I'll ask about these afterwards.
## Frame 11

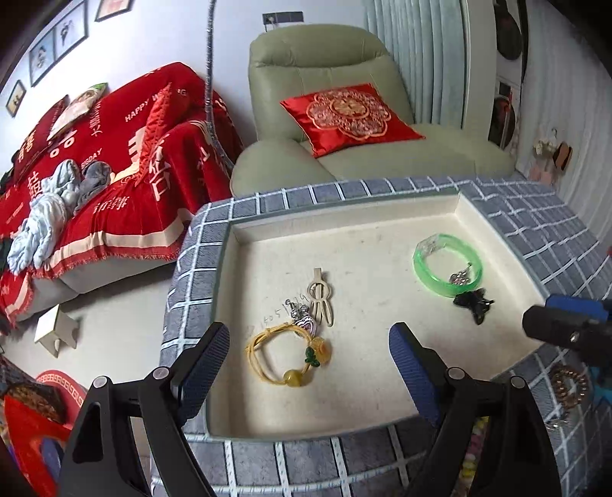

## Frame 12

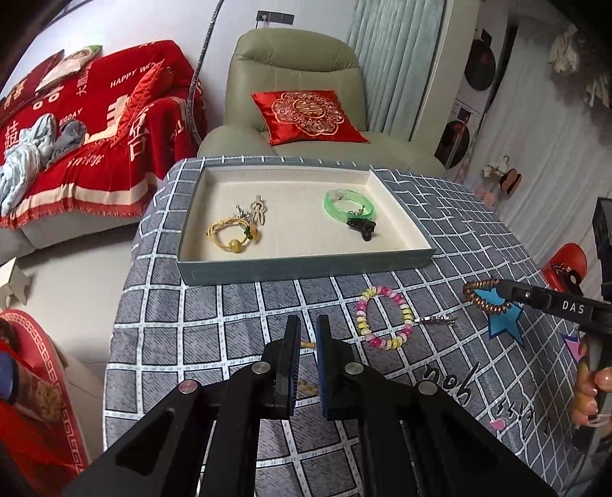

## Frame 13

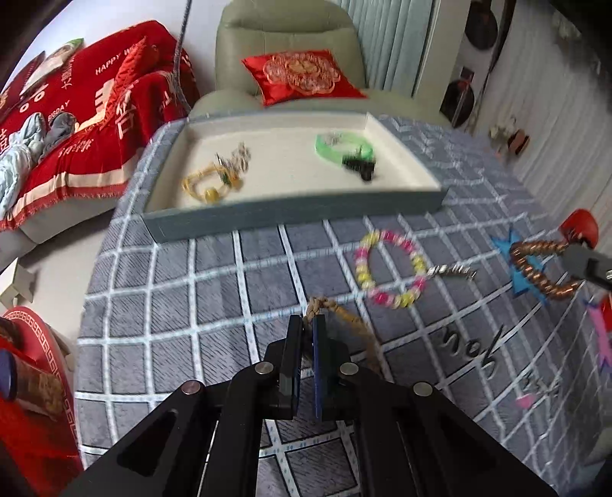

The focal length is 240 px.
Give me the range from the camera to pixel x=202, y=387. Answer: about 0.067 m
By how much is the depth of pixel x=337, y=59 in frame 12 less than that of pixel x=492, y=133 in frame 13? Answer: 0.430 m
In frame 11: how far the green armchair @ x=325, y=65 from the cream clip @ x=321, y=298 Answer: about 1.141 m
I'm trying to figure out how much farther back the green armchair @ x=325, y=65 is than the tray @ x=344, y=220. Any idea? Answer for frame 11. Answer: about 0.561 m
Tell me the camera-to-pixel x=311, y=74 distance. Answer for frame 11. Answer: about 0.824 m
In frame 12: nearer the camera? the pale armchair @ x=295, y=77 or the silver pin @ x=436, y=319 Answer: the silver pin
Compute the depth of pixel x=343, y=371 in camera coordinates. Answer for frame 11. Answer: about 0.158 m
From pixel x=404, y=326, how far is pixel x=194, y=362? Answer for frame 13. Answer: about 0.146 m
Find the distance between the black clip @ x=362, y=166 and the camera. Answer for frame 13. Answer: about 0.244 m
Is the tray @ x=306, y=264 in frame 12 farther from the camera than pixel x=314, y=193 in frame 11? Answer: no
